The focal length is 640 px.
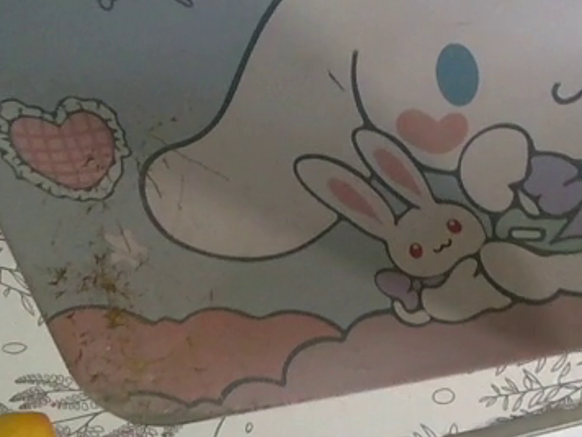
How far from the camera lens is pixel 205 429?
0.206m

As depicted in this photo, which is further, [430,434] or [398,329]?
[430,434]

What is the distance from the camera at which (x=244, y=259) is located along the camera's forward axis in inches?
3.83

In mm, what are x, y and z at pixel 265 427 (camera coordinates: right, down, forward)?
(-8, 65, 202)

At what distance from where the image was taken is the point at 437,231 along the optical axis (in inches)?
3.56

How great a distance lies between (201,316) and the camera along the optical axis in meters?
0.102

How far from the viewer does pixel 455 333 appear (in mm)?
96

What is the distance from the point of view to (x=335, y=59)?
84 mm

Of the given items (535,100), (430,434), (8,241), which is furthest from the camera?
(430,434)

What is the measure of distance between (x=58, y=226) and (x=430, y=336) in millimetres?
59

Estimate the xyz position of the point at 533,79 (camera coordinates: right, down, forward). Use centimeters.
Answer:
(3.2, -1.8, 8.1)

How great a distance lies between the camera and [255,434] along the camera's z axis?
0.204 m

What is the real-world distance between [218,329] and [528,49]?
0.204ft

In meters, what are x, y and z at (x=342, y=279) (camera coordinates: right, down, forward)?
(0.008, 0.009, 0.096)

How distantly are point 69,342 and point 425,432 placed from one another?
12.4 cm

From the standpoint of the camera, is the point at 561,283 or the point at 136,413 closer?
the point at 561,283

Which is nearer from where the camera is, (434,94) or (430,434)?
(434,94)

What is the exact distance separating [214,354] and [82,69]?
4.7 centimetres

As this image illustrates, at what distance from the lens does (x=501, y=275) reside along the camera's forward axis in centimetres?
9.1

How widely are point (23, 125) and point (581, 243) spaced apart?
8.2cm

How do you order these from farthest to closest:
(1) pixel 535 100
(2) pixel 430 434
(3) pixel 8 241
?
1. (2) pixel 430 434
2. (3) pixel 8 241
3. (1) pixel 535 100

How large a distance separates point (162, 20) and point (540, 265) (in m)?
0.063

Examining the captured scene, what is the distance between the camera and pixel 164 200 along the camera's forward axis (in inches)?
3.79
